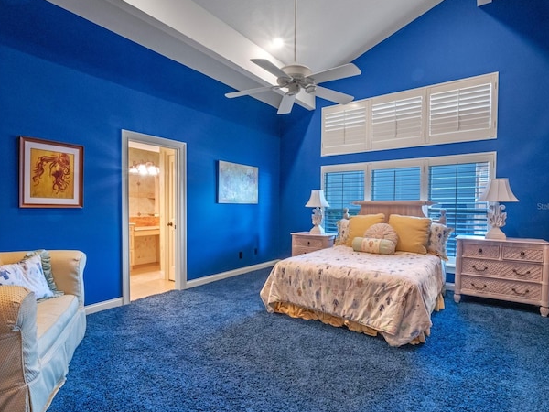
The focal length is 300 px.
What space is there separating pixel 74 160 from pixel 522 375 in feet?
13.8

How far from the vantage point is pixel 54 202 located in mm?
2969

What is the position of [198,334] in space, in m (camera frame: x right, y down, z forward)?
(-0.68, 1.15, 2.72)

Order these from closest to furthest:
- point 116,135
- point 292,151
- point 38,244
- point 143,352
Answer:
point 143,352
point 38,244
point 116,135
point 292,151

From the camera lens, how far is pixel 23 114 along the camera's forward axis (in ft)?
9.06

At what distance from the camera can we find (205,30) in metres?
3.31

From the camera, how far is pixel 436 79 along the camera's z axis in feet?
13.6

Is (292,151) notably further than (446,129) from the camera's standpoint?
Yes

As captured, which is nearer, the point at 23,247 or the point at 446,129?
the point at 23,247

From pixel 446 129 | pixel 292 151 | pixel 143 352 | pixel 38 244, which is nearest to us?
pixel 143 352

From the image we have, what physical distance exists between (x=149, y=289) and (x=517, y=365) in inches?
163

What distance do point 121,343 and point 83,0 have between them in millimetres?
3160

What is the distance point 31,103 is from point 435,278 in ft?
14.1

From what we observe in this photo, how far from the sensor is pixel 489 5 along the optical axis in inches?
149

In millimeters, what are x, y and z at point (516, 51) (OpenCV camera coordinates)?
(2958, -1885, 3642)

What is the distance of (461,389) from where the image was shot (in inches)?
74.0

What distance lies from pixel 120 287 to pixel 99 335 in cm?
90

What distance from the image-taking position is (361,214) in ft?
14.7

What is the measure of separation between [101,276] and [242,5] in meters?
3.35

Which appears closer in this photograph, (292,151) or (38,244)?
(38,244)

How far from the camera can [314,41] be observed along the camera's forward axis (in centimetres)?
415

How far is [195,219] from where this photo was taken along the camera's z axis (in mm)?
4374

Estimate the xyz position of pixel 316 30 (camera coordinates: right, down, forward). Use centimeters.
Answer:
(55, -230, 395)
